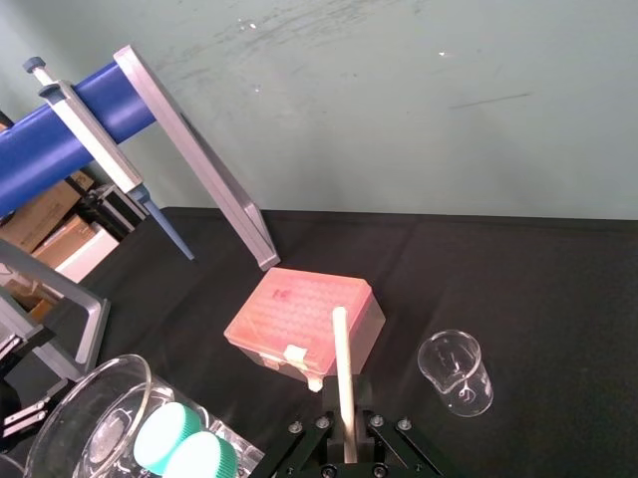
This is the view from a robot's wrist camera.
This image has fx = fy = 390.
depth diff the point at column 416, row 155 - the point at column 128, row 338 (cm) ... 21
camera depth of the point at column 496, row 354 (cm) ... 29
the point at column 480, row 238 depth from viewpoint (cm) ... 37
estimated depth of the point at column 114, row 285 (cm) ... 67
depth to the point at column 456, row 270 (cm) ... 36
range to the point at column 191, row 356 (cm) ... 44
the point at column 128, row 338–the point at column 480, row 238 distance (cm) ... 46
